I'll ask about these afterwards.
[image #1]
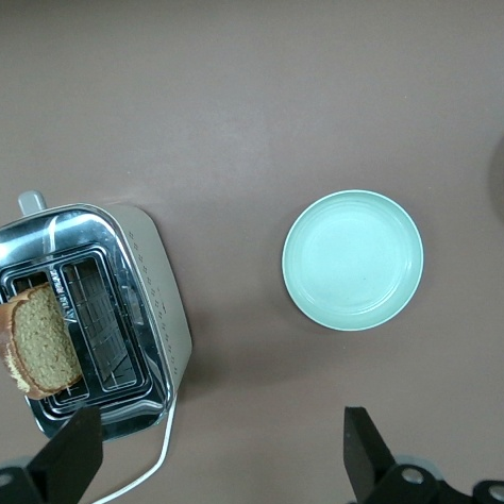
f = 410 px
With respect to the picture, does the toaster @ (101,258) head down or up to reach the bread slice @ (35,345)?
down

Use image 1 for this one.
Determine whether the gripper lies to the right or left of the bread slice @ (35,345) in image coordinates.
right

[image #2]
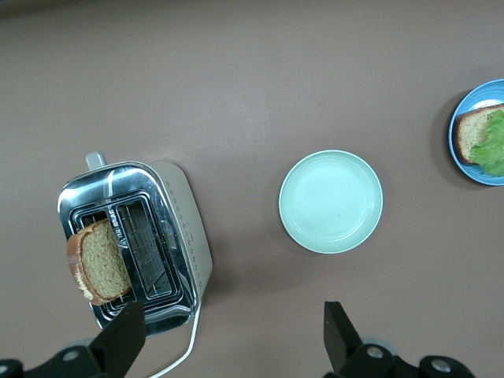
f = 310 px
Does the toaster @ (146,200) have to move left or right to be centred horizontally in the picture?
right

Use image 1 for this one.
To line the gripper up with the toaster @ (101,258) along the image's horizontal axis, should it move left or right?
left

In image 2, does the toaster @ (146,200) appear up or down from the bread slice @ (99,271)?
up

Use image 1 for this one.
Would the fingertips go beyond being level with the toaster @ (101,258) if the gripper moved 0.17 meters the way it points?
No

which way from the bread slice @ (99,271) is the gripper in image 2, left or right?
right

